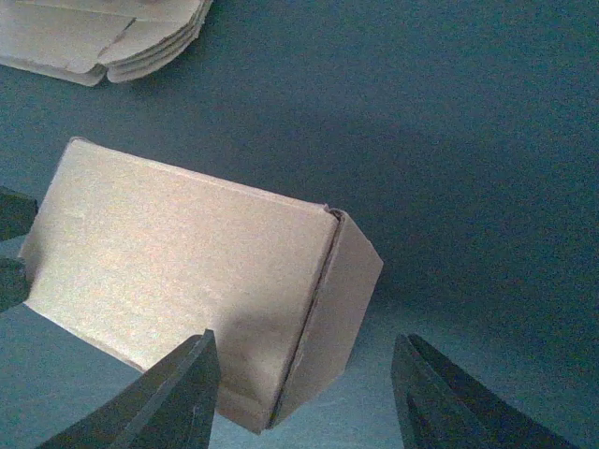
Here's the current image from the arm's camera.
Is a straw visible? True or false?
False.
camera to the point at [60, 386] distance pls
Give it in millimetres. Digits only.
235
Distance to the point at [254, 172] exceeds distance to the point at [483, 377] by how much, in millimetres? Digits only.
60
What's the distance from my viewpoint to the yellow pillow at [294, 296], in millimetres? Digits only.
Yellow pillow not found.
